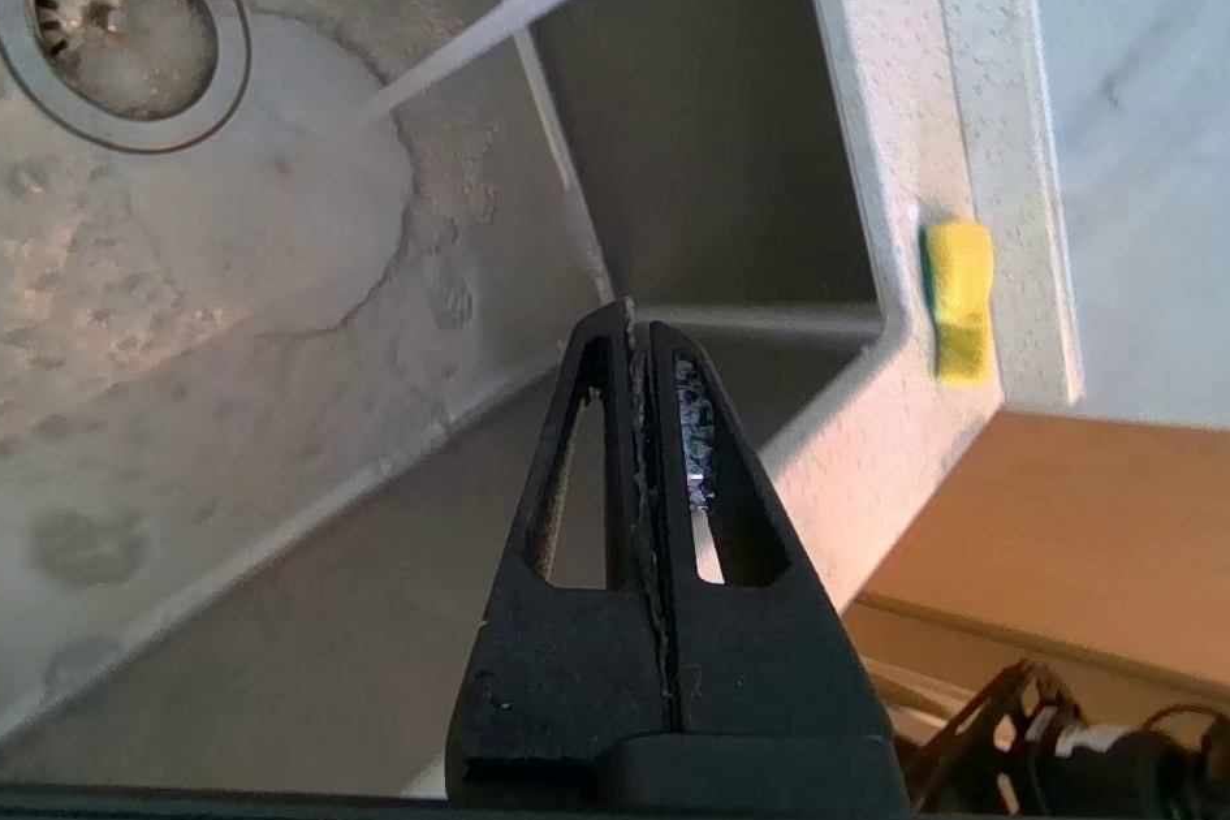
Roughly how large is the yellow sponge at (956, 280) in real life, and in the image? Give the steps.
Physical size: about 10.0 cm
Endpoints: (956, 218), (956, 384)
Size in pixels = 384 - 218 = 166 px
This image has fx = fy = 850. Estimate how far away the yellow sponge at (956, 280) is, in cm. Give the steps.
Distance from the camera = focal length * physical size / size in pixels = 850 * 10.0 / 166 = 51.2 cm
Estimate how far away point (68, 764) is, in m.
0.380
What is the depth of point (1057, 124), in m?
0.502
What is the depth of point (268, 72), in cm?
49.2
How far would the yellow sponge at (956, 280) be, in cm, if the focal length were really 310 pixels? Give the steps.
Distance from the camera = focal length * physical size / size in pixels = 310 * 10.0 / 166 = 18.7 cm
